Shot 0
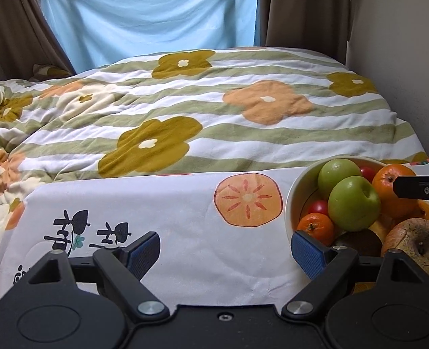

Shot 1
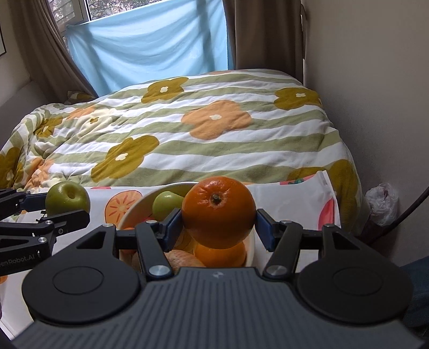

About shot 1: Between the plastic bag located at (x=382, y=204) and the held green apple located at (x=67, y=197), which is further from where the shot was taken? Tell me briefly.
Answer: The plastic bag, by depth.
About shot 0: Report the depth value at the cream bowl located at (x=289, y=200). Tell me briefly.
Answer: About 25.2 centimeters from the camera.
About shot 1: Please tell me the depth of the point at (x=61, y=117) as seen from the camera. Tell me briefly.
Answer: 104.1 centimeters or so.
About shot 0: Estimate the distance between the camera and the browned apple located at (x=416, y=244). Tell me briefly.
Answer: 15.4 centimeters or so.
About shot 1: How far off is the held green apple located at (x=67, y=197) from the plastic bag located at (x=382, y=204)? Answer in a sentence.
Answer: My estimate is 82.5 centimeters.
